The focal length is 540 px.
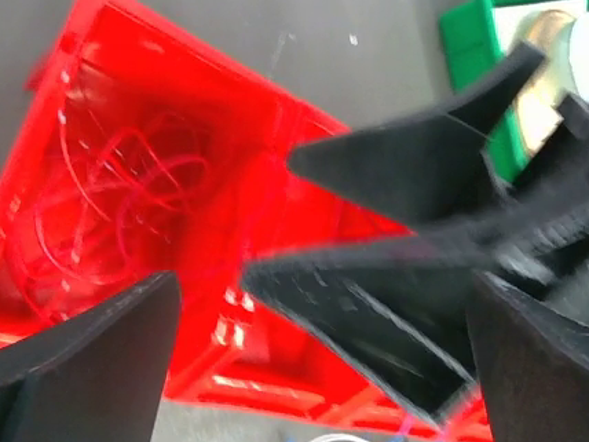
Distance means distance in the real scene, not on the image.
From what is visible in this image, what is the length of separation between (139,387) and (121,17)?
0.607 feet

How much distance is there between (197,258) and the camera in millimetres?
309

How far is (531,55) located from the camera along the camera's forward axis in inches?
8.63

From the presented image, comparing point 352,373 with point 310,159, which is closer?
point 310,159

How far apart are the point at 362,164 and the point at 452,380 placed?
117 mm

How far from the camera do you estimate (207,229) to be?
1.025 ft

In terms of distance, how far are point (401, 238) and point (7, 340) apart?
18.9cm

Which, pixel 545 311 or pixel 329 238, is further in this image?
pixel 329 238

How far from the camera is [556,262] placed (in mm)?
139

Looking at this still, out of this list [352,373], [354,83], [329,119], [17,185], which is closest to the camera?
[17,185]

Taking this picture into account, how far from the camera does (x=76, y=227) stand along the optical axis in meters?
0.305

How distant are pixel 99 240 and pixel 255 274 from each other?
172 mm

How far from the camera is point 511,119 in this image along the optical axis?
0.462m

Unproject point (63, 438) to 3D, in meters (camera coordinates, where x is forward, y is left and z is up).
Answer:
(0.087, 0.037, -0.035)

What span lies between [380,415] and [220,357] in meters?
0.159

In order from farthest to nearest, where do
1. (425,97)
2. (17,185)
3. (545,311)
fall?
(425,97) → (17,185) → (545,311)

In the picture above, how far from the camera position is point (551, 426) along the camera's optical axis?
9.2 centimetres

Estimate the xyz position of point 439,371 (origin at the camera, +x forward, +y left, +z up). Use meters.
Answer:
(0.166, -0.045, -0.047)

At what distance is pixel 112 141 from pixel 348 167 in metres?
0.143

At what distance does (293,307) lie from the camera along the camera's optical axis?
0.174m

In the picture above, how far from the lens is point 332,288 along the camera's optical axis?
167 millimetres

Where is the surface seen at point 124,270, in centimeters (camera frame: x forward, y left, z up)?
(32.0, 10.0, -2.9)

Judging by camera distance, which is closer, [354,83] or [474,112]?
[474,112]
